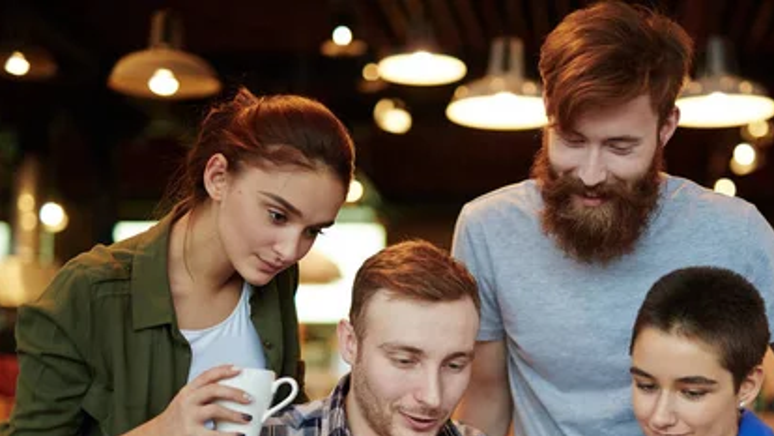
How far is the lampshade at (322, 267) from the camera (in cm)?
714.1
